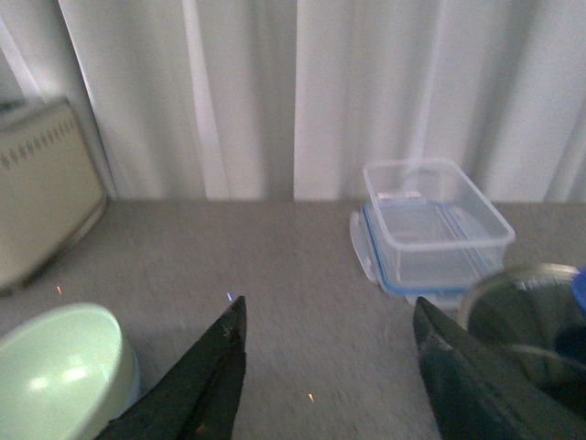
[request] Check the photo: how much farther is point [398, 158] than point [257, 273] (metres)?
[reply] 0.113
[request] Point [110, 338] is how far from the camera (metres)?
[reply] 0.285
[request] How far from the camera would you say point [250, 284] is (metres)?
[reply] 0.431
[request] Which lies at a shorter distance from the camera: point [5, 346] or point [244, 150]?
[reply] point [5, 346]
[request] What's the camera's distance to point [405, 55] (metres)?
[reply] 0.482
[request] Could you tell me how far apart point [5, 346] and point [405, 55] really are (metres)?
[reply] 0.530
